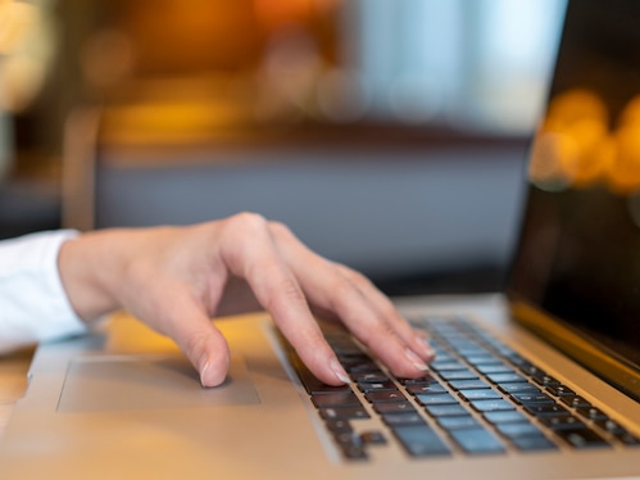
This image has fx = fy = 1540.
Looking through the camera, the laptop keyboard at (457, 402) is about 56.0 centimeters away.
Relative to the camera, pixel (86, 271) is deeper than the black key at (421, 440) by 15.9 centimeters.
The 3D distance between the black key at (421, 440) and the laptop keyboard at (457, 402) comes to 5.5 centimeters.
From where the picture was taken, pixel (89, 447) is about 50.4 centimeters away.
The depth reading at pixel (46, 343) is 66.9 centimeters.
